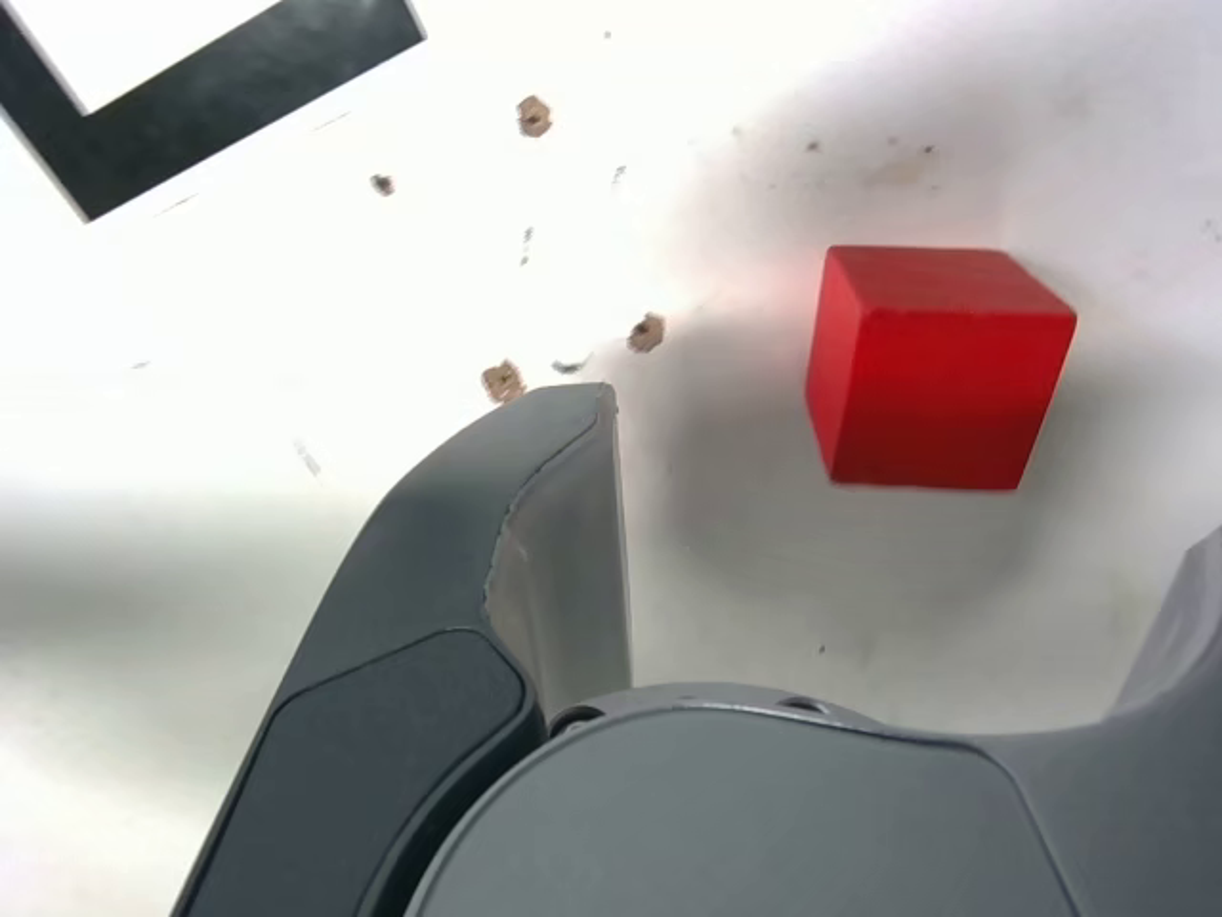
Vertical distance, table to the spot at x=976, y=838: 14.1 centimetres
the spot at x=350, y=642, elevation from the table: 12.0 centimetres
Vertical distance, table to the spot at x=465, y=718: 12.9 centimetres
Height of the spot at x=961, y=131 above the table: 0.0 centimetres
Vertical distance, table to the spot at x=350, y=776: 13.5 centimetres
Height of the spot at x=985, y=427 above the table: 4.1 centimetres
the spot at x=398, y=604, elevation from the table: 11.5 centimetres
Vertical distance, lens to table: 17.3 centimetres
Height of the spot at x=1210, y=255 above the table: 0.0 centimetres
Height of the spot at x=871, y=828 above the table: 14.1 centimetres
